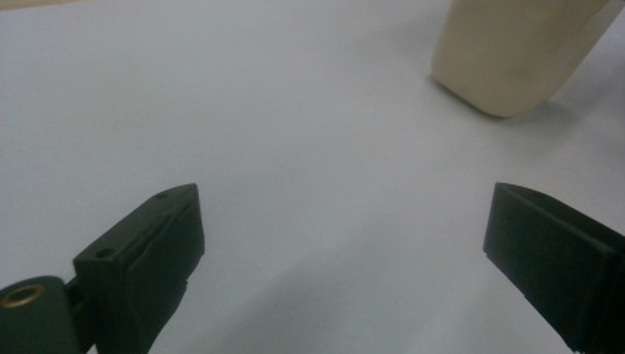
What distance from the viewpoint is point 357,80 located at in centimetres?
25.2

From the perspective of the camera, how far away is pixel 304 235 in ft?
0.518

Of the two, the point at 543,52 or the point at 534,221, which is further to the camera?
the point at 543,52

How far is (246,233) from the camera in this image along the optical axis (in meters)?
0.156

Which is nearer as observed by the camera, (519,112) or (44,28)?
(519,112)

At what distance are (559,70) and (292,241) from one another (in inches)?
8.02

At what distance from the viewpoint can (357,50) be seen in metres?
0.283

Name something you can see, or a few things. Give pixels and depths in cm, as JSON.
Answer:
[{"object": "cup", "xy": [516, 50], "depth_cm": 19.3}]

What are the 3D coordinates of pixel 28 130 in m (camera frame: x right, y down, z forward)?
(-0.169, -0.028, 0.189)

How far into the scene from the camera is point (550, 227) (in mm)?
68

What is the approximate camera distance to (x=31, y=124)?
19.3cm

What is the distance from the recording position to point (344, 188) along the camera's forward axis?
0.179m

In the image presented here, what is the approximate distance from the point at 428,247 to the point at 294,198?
0.238 ft

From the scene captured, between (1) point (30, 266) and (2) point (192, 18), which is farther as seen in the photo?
(2) point (192, 18)

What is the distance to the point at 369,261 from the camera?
0.151m

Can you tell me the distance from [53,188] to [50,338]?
0.487ft

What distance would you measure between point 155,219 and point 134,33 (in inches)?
10.53

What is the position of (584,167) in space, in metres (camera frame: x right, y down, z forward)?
(0.177, -0.006, 0.206)
